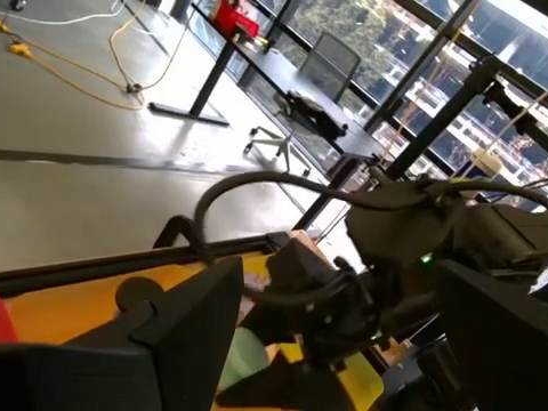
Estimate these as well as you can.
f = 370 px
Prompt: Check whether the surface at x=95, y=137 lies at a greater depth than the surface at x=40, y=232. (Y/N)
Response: Y

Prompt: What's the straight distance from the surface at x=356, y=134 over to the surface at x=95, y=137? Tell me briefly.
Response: It's about 1.54 m.

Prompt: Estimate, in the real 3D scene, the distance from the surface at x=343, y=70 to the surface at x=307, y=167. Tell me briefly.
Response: They're about 0.92 m apart.

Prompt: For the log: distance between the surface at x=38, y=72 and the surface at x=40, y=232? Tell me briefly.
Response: 1.33 m or so.

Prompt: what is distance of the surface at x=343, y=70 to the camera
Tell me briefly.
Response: I'd estimate 3.19 m.

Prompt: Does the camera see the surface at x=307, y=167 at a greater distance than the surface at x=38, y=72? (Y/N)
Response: Y

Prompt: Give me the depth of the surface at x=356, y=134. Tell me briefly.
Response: I'd estimate 2.32 m.

